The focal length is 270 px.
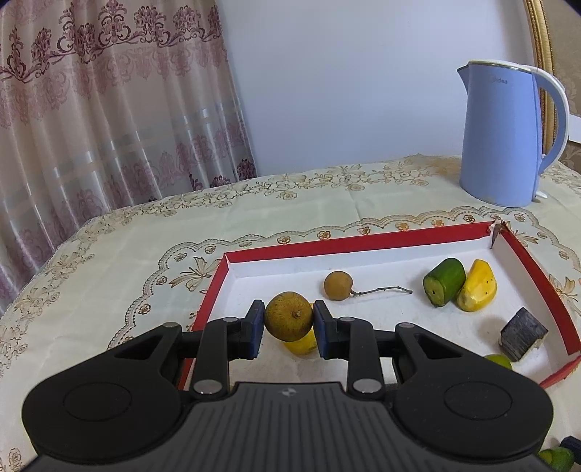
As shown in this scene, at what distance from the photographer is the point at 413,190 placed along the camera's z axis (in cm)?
42.0

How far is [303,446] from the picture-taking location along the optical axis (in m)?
0.043

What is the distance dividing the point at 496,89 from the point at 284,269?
1.309 feet

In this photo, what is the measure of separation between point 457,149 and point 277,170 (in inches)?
33.40

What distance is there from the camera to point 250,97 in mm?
1121

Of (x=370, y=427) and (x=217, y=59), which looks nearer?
(x=370, y=427)

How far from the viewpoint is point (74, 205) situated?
680mm

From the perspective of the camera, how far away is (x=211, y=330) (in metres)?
0.089

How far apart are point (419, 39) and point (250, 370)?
1126 mm

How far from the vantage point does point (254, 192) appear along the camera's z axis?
510 mm

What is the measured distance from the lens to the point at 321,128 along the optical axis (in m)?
1.094

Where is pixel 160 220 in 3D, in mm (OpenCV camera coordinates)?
(-249, -39, 488)

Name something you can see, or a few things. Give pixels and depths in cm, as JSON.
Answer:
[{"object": "brown round fruit", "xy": [289, 316], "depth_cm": 13.0}]

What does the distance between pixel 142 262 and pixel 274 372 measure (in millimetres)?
288

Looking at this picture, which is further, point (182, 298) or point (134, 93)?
point (134, 93)

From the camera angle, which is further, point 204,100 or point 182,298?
point 204,100

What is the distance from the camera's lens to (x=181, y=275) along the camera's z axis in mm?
331

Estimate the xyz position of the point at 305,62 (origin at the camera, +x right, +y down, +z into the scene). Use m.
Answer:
(0.071, -0.734, 0.944)
